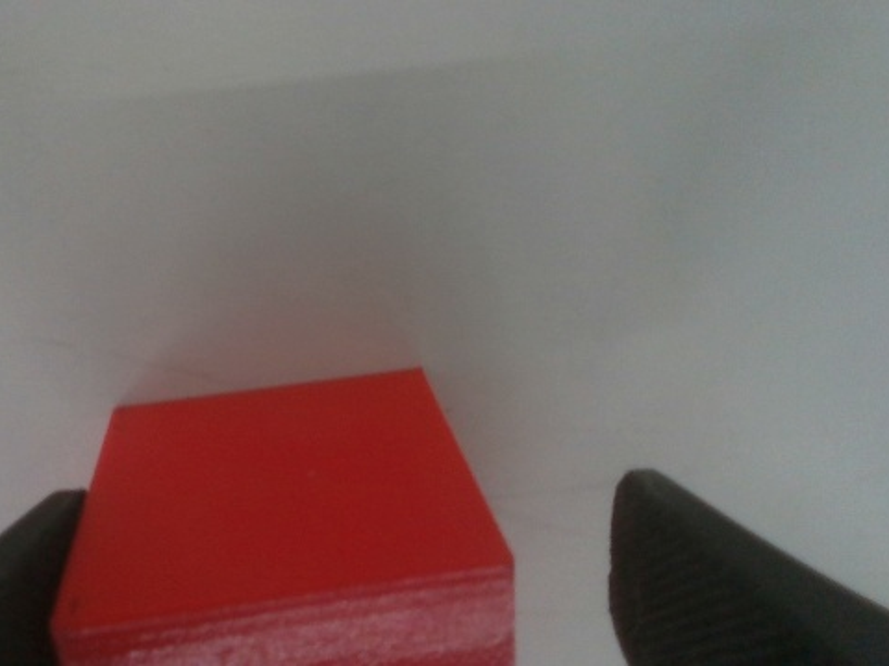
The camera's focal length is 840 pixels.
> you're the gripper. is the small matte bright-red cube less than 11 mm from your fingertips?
no
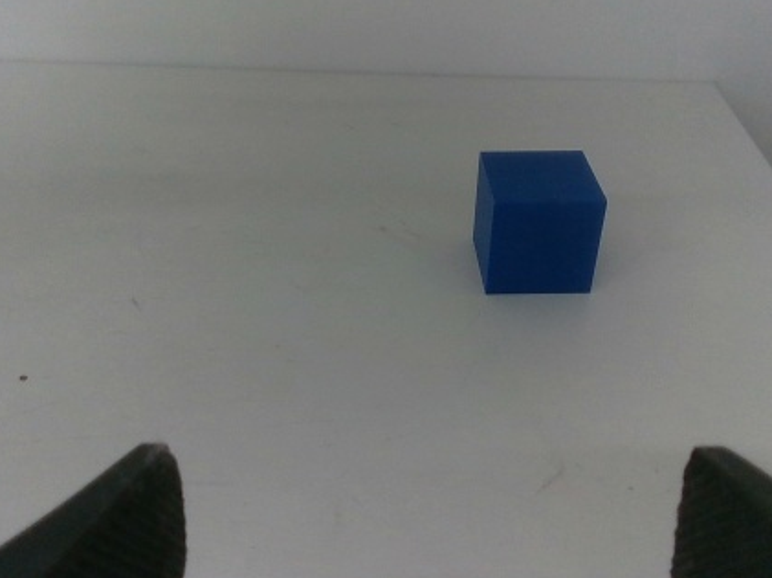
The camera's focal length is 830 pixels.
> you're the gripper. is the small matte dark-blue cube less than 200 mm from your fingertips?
no
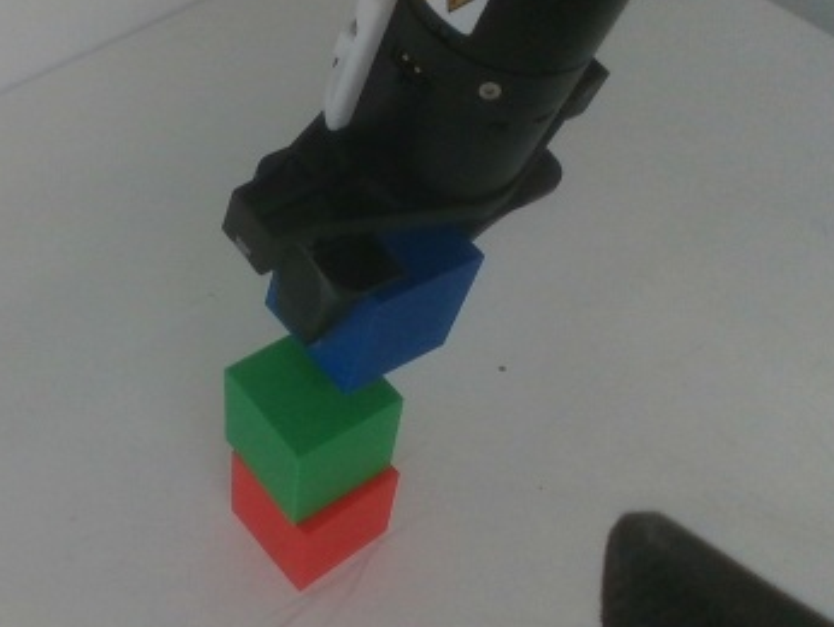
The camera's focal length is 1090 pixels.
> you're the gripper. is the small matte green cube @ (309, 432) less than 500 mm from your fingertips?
yes
